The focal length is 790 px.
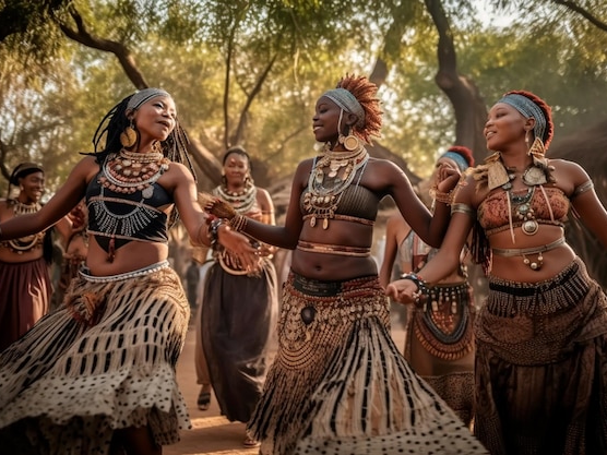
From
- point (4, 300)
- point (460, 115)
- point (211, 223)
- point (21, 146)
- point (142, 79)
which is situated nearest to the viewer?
point (211, 223)

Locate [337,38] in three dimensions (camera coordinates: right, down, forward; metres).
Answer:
(0.71, -3.92, 16.38)

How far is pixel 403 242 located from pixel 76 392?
3.59 m

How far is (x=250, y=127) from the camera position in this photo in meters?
32.7

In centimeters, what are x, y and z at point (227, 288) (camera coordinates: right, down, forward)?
(-70, 57, 734)

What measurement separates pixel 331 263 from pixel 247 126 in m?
27.2

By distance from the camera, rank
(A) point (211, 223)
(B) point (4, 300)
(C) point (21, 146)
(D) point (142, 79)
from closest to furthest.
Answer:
(A) point (211, 223)
(B) point (4, 300)
(D) point (142, 79)
(C) point (21, 146)

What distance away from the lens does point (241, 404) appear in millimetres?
6940

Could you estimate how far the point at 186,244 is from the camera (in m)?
27.5

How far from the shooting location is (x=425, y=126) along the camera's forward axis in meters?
39.0

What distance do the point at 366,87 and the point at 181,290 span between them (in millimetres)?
1667

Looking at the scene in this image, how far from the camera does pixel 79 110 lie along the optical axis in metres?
26.5

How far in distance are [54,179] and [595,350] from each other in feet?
86.9

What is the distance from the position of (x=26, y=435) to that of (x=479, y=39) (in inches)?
888

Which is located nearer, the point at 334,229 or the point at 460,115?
the point at 334,229

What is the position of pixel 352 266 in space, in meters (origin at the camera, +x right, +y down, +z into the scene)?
(0.28, 0.22, 4.49)

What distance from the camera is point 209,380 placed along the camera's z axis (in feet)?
25.0

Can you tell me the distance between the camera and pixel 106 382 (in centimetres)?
388

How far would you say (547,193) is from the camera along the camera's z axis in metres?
4.35

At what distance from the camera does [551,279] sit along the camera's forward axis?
168 inches

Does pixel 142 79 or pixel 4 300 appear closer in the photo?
pixel 4 300

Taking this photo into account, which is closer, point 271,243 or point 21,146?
point 271,243

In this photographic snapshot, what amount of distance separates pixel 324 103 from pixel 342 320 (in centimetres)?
132
